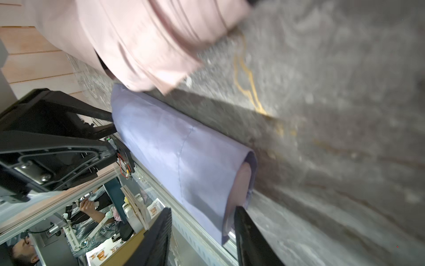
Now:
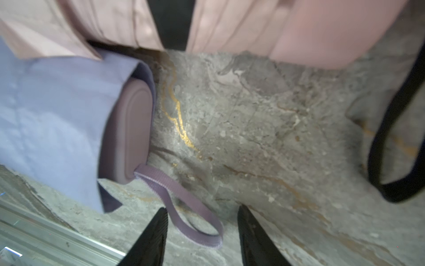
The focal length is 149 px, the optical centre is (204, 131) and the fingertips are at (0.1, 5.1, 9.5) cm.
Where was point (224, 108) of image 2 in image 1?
[309, 64]
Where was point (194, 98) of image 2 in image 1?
[268, 63]
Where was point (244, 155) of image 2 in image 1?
[348, 126]
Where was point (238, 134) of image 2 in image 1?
[334, 96]
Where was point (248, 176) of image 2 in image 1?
[356, 156]
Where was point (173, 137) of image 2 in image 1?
[248, 111]
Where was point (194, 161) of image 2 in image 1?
[273, 136]
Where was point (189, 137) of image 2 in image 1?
[265, 109]
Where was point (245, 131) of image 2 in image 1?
[347, 89]
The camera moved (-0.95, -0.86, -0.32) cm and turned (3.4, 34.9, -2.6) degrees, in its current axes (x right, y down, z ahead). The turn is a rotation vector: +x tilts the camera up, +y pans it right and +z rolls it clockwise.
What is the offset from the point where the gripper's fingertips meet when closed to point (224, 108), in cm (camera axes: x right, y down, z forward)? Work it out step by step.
Same point in image 1: (309, 64)
Lens distortion: small, but non-square pixels can throw off triangulation
Depth ≈ 7.8 cm
Right of the camera = (x - centre x) × depth / focal length = (224 - 204) × 7.8 / 149 = 1.0 cm
Down from the camera = (y - centre y) × depth / focal length = (108 - 131) × 7.8 / 149 = -1.2 cm
From the fingertips = (right, down, depth) - fingertips = (1.0, -1.2, 7.8) - (0.1, 5.1, 9.5) = (0.9, -6.3, -1.7) cm
Between the fingers? no
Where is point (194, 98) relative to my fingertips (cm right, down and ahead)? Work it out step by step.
Same point in image 1: (268, 63)
Lens distortion: small, but non-square pixels can throw off triangulation
Depth ≈ 7.9 cm
Right of the camera ≈ -0.5 cm
Down from the camera ≈ -1.6 cm
From the fingertips = (right, down, depth) - fingertips = (-0.5, -1.6, 7.9) - (0.1, 5.1, 9.5) = (-0.6, -6.7, -1.6) cm
Between the fingers? no
